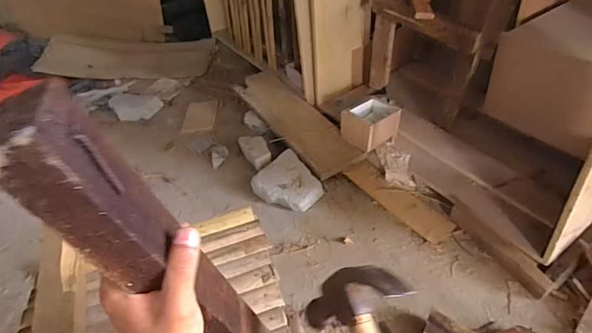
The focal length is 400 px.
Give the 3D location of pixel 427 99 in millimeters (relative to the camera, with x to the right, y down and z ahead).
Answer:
(512, -263, 1550)

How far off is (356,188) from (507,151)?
0.473 meters

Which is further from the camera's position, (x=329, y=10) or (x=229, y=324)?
(x=329, y=10)

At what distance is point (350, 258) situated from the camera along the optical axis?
1.098 m

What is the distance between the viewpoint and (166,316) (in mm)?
301

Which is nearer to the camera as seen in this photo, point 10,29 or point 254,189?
point 254,189

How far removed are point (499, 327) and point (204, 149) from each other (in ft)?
3.577

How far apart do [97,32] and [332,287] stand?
2.569 metres

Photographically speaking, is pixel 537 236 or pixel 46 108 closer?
pixel 46 108

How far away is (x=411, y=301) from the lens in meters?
0.986

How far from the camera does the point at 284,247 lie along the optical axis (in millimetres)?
1155

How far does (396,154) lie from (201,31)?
157.2 cm

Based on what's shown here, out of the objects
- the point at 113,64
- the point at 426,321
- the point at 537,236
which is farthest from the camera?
the point at 113,64

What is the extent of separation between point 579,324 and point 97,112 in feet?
5.961

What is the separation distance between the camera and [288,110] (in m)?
1.495

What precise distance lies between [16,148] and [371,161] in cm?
120.3

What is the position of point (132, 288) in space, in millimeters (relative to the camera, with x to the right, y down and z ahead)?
(-123, 91, 305)

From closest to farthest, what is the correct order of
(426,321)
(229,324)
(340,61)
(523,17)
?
(229,324) < (426,321) < (523,17) < (340,61)

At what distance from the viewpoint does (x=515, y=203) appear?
1089 mm

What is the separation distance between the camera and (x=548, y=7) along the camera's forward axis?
1.250 metres

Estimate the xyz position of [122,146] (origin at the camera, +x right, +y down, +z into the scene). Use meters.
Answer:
(-0.656, -0.077, 1.517)

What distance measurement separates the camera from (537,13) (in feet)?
4.055

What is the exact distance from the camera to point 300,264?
109.9 cm
